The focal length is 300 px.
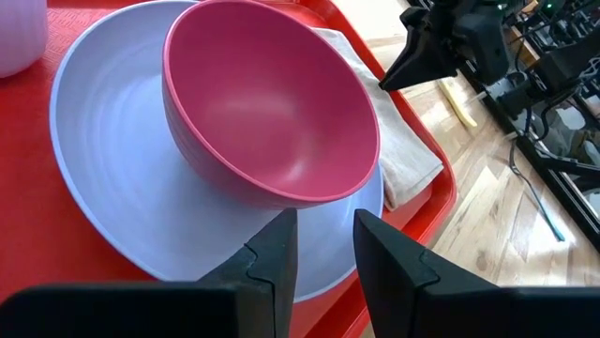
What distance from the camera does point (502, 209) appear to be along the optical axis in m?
0.488

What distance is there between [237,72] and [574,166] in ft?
2.446

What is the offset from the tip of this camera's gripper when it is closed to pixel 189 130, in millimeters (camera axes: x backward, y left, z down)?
(-32, 62, -38)

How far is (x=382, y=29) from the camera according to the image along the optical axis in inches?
21.52

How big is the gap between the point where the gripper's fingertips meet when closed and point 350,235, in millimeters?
140

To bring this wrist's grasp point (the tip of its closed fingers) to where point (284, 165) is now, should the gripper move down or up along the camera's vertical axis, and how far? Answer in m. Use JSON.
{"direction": "up", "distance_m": 0.024}

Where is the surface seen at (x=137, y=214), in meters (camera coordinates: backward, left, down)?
(-0.187, 0.102, 0.027)

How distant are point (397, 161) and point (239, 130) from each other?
0.193m

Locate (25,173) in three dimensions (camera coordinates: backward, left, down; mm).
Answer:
(-170, 156, 1)

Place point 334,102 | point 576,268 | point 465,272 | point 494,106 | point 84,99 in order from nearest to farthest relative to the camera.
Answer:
point 465,272 → point 84,99 → point 334,102 → point 576,268 → point 494,106

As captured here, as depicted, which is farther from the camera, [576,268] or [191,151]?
[576,268]

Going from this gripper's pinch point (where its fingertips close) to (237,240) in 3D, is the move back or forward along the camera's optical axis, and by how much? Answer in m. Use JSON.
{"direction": "forward", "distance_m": 0.106}

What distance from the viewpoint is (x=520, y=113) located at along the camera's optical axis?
2.193ft

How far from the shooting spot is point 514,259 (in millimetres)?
438

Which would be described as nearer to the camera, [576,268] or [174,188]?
[174,188]

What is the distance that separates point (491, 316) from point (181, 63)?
7.36 inches

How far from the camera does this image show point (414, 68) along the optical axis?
0.357 m

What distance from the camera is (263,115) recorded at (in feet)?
0.833

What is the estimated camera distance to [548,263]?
49.3cm

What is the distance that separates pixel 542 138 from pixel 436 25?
54.1 centimetres

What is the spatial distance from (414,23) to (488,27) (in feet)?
0.421

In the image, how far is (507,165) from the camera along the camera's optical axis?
1.928 feet

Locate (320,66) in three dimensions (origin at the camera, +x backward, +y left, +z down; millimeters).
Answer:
(-247, -15, -86)

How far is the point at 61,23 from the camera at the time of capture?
0.218 m

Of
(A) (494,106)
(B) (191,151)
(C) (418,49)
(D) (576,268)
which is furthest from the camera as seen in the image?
(A) (494,106)

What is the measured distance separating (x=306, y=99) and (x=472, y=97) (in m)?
0.552
